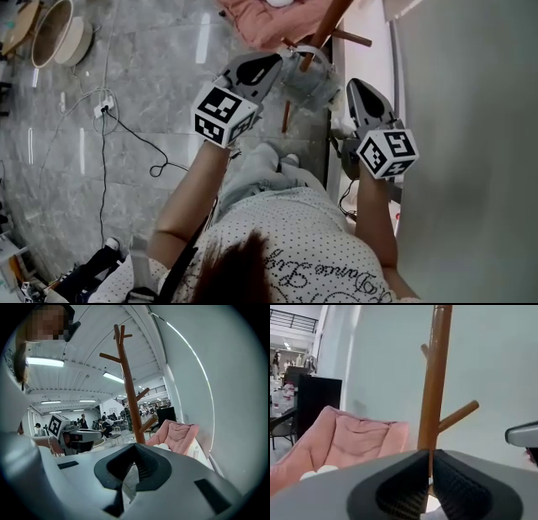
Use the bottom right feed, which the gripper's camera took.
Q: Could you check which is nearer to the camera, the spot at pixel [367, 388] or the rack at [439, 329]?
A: rack at [439, 329]
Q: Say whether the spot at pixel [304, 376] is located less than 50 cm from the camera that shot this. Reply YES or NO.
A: NO
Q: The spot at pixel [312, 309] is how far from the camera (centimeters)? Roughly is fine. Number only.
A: 461
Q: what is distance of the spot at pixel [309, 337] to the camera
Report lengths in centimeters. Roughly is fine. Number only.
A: 516
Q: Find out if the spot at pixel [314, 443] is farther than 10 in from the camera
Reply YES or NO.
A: YES
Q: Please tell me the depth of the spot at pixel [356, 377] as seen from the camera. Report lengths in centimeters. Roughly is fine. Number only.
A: 175
